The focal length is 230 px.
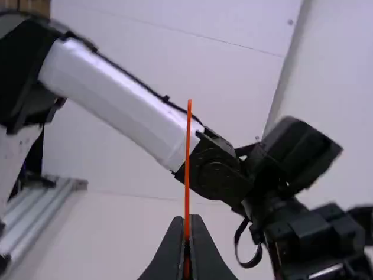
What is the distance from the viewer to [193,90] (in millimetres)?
799

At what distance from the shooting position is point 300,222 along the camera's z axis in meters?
0.178

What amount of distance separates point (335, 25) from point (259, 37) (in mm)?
219

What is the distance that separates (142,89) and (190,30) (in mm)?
576

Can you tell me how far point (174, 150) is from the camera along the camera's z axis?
0.800ft

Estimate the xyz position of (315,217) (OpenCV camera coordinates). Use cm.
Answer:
(10.0, 6.0, 17.6)

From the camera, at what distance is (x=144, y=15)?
28.24 inches

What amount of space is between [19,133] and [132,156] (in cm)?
54.9

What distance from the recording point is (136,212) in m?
0.764

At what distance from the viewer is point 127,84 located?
0.793 feet

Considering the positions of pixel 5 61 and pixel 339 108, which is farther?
pixel 339 108

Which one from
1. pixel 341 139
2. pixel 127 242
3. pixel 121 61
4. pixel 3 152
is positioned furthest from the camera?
pixel 121 61

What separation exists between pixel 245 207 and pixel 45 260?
1.641 ft

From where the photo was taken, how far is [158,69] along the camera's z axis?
76.6 cm

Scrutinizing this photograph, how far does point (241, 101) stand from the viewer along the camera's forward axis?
0.830 metres

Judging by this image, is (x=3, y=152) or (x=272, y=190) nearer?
(x=272, y=190)

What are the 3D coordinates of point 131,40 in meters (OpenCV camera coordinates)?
(-0.173, -0.314, 0.732)

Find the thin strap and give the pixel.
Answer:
(188, 165)
